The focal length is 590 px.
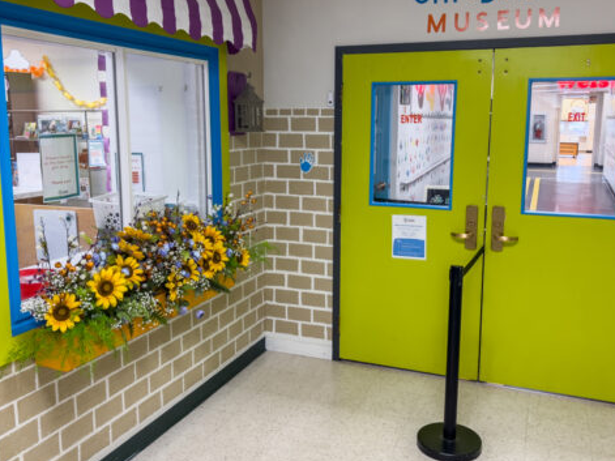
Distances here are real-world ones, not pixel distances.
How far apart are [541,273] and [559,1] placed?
1599mm

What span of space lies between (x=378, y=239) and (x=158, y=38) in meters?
1.89

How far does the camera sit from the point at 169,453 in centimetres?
320

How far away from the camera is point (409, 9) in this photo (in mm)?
3633

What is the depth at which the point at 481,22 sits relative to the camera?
3.49m

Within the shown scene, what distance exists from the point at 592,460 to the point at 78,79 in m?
3.23

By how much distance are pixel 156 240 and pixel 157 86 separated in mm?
1046

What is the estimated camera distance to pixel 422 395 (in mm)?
3801

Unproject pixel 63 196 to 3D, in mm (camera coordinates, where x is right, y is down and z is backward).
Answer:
(-1130, -158, -2754)

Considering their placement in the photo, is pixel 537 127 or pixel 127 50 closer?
pixel 127 50

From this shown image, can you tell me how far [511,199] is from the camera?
359 centimetres

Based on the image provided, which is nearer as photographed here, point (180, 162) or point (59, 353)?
point (59, 353)

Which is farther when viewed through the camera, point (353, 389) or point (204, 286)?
point (353, 389)

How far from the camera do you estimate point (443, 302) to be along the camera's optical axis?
3891 mm

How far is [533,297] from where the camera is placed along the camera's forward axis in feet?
12.1

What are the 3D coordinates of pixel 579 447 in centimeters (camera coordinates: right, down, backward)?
(146, 117, -323)

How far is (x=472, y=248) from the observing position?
147 inches

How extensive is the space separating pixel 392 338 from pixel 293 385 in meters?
0.75

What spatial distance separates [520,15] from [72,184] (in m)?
2.64

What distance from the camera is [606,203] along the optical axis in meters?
3.43

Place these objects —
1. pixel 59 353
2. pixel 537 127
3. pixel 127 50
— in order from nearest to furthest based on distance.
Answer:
pixel 59 353, pixel 127 50, pixel 537 127

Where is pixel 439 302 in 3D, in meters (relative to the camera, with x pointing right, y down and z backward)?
(0.86, 0.47, -3.90)

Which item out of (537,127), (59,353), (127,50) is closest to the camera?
(59,353)
